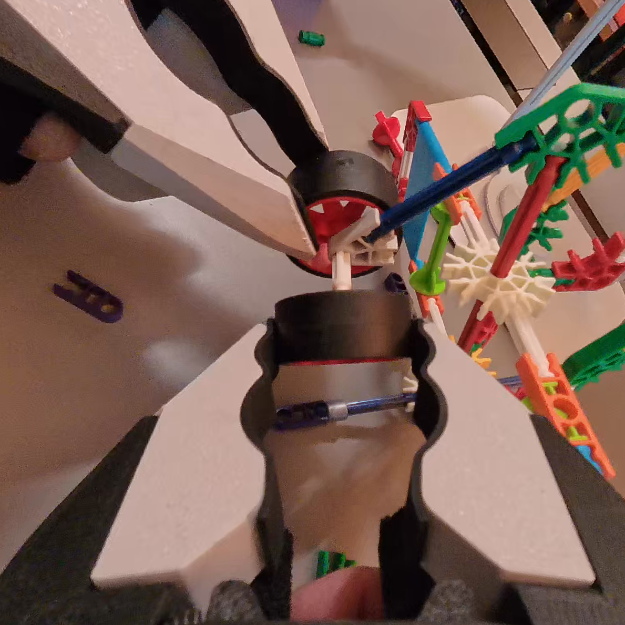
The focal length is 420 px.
(1) Of pixel <278, 448> and pixel <30, 410>, which is a longer way from the camera?
Solution: pixel <278, 448>
(2) The purple connector seen at <90, 296> vs pixel <173, 34>, which is nearer the lens?
Solution: pixel <173, 34>
(3) Please compute the straight-line distance between pixel <30, 410> and the purple connector seen at <90, 296>. Use centimetres.
Solution: 4.8
(4) I'd like the distance from the camera to pixel <285, 495>. Use centimetres.
Solution: 17.2
(5) what is distance between pixel <173, 34> and pixel <383, 157>
Use centimetres.
Solution: 17.3
